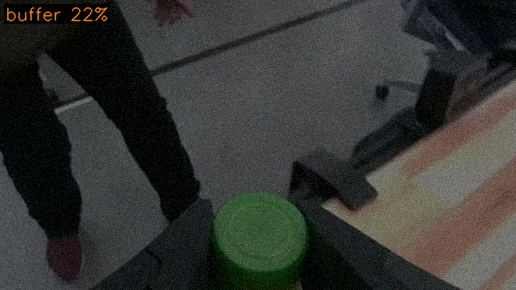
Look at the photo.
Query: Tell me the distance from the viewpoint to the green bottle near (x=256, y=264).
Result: 84 mm.
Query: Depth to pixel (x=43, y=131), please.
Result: 906 mm.
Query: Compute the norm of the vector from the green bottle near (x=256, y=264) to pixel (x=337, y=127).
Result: 1726 mm.
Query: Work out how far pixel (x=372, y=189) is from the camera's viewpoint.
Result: 298 mm.
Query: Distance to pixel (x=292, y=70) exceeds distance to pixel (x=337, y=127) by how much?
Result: 345 mm.
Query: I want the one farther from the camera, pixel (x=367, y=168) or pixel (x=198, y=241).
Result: Pixel (x=367, y=168).
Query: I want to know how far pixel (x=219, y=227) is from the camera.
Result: 89 mm.
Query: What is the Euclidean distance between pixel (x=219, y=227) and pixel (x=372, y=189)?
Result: 227 mm.
